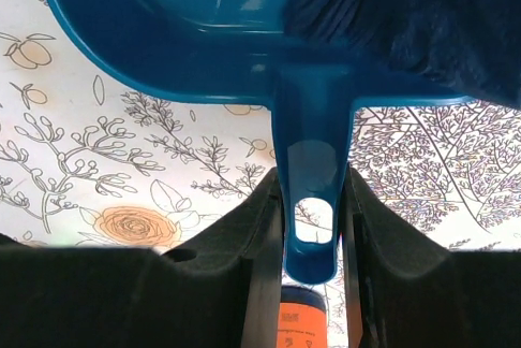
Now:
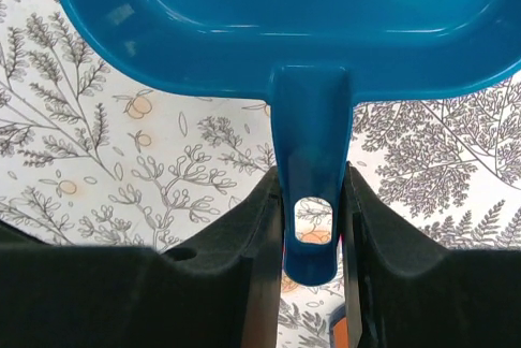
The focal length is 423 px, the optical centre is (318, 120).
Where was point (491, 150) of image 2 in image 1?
[482, 197]
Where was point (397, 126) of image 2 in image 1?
[389, 154]
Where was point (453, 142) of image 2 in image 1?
[446, 182]
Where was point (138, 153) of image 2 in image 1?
[26, 109]
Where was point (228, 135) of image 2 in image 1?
[164, 117]
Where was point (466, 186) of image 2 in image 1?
[438, 221]
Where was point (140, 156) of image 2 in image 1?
[30, 113]
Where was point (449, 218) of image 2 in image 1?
hidden
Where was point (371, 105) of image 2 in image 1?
[367, 127]
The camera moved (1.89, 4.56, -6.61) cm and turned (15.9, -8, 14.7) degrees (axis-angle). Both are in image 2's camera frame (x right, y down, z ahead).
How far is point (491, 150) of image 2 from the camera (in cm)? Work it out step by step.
Same point in image 1: (482, 197)
Lens distortion: small
With the camera's turn undone = (482, 197) rotated by (-15.9, 8, -14.7) degrees = (605, 276)
Shift in y = 276 - 150 = 126 px
Pixels from centre = 276 - 120 = 156 px
Depth = (focal length * move down - pixels from centre * move ahead) / shift = (423 * 4.56 - 156 * (-6.61)) / 126 = (1928.88 - (-1031.16)) / 126 = 2960.04 / 126 = 23.5 cm
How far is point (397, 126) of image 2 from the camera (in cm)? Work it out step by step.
Same point in image 1: (389, 154)
Lens distortion: small
With the camera's turn undone = (389, 154) rotated by (-15.9, 8, -14.7) degrees = (480, 251)
Shift in y = 251 - 126 = 125 px
Pixels from centre = 251 - 120 = 131 px
Depth = (focal length * move down - pixels from centre * move ahead) / shift = (423 * 4.56 - 131 * (-6.61)) / 125 = (1928.88 - (-865.91)) / 125 = 2794.79 / 125 = 22.4 cm
